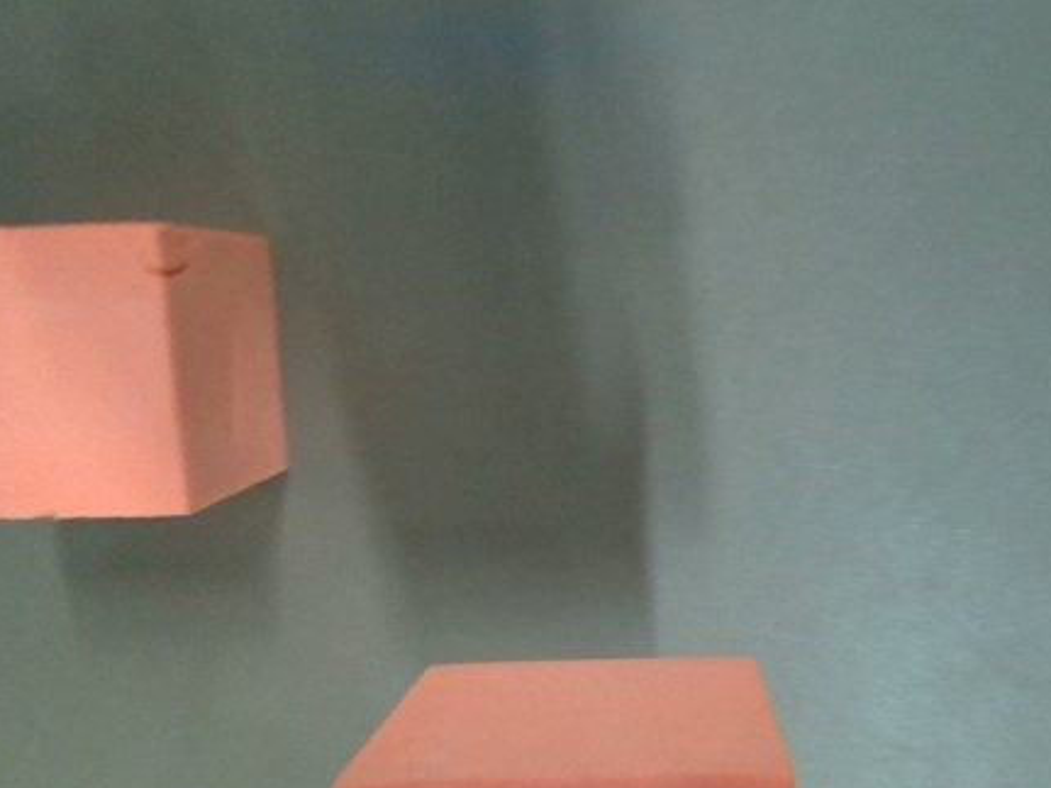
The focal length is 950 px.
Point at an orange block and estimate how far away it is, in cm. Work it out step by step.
Position in the image: (93, 364)
Edges: (81, 225), (90, 515)
Span in pixels = sqrt((90 - 81)^2 + (515 - 225)^2) = 290 px
Actual span ≈ 6.1 cm
Distance from the camera = focal length * actual span / span in pixels = 950 * 6.1 / 290 = 20.0 cm
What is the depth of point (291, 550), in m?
0.265
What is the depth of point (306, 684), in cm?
27.3
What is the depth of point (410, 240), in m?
0.247
